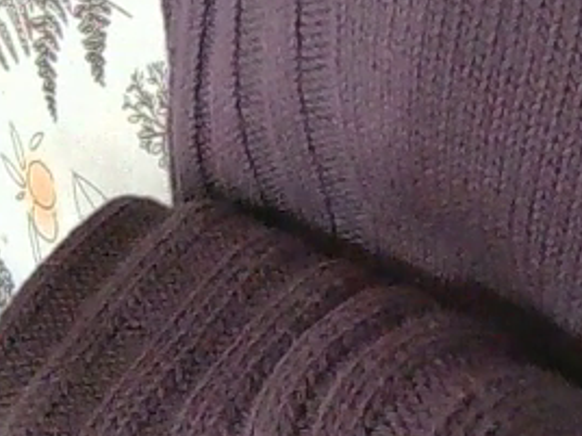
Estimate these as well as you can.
> Check if the point at (16, 46) is closer to camera than the point at (150, 152).
No
> In this picture, how far from the camera is the point at (44, 142)?
Relative to the camera, the point at (44, 142) sits at a depth of 18.5 cm.
> Measure how far the point at (44, 142) and the point at (461, 326) are from each other.
The Euclidean distance from the point at (44, 142) to the point at (461, 326) measures 12.4 cm.
> Give me the depth of the point at (461, 326).
In camera coordinates, the point at (461, 326) has a depth of 8.3 cm.
